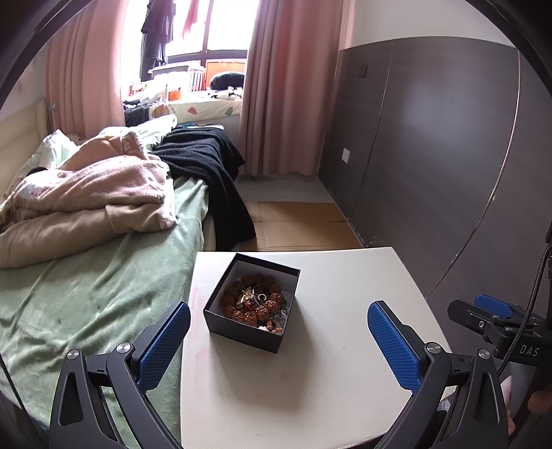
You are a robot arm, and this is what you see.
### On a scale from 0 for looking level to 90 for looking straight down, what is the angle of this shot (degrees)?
36

